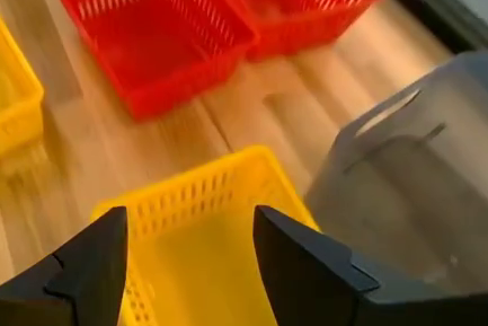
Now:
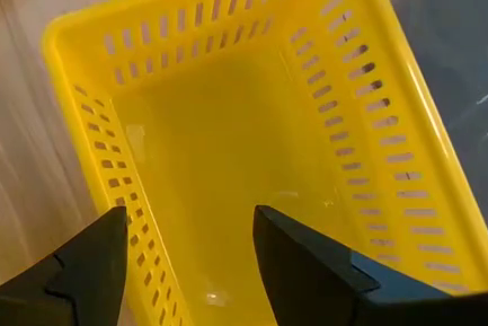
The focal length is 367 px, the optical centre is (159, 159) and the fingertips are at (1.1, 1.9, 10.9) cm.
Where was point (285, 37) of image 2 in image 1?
[242, 201]
